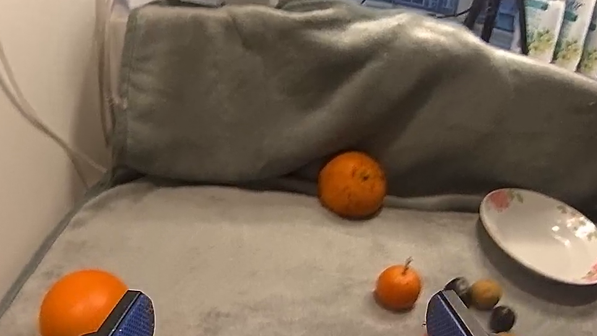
**For a two-finger grasp, how wide is the brown fruit at pixel <351, 182>?**
about 7 cm

**How far away from the viewer does the dark fruit at pixel <502, 316> sit?**
about 27 cm

